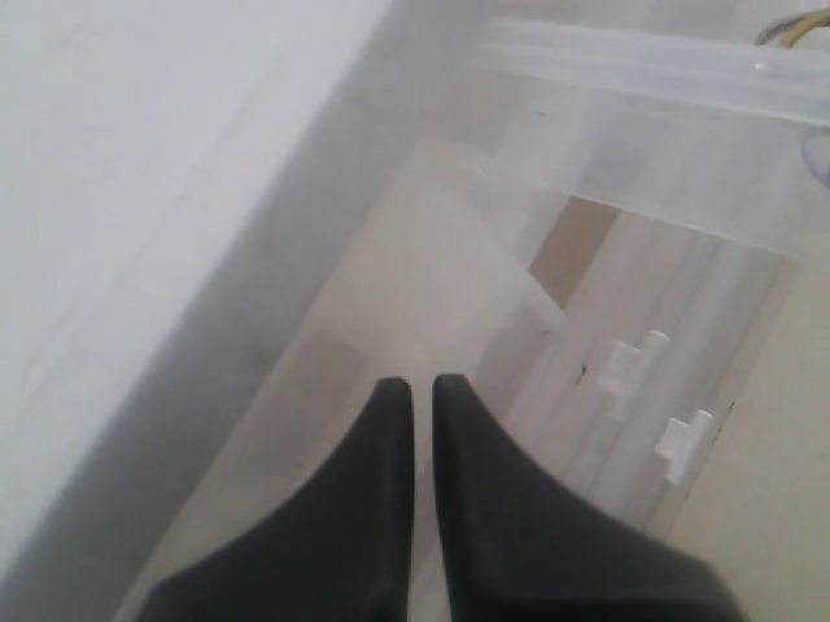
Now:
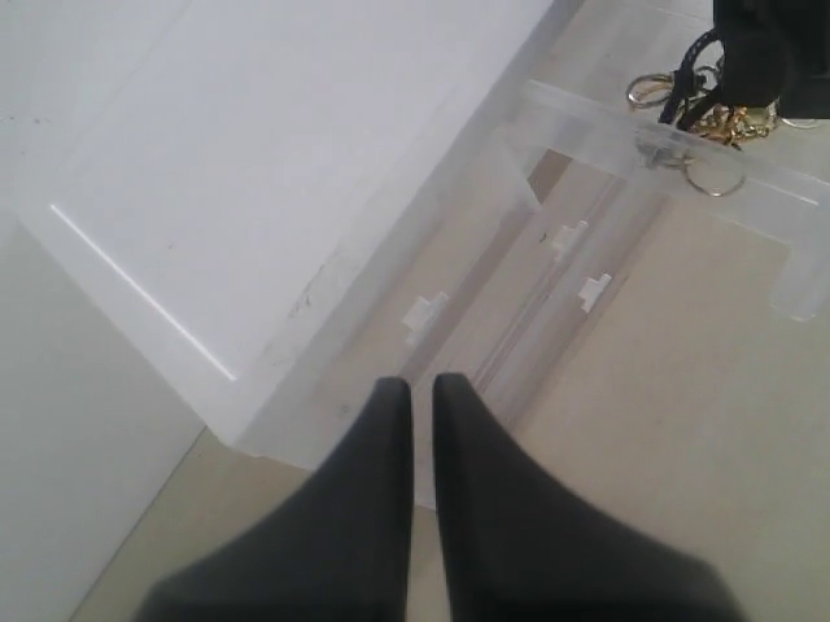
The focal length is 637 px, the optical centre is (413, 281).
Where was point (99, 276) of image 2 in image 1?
out of view
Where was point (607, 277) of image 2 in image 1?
[705, 416]
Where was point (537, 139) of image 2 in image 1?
[541, 182]
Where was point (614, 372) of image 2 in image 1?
[739, 587]
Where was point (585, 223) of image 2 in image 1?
[658, 333]
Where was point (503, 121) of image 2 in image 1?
[444, 139]
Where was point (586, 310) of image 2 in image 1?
[674, 479]
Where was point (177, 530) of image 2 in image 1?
out of view
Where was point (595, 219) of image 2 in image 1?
[675, 322]
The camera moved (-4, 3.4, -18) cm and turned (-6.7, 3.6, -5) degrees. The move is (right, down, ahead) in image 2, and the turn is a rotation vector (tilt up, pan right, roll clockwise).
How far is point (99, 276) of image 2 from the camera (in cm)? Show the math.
Same point in image 1: out of view, so can't triangulate
Depth by eye: about 33.8 cm
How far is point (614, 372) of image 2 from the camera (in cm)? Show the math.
Same point in image 1: (739, 587)
Lens distortion: small
With the camera's turn undone = (739, 587) rotated by (6.7, -3.6, 5) degrees = (653, 516)
Shift in y = 516 - 372 = 144 px
Pixels from centre = 516 - 281 = 235 px
Depth = (focal length * move down - pixels from centre * move ahead) / shift = (637 * 3.4 - 235 * (-18)) / 144 = (2165.8 - (-4230)) / 144 = 6395.8 / 144 = 44.4 cm
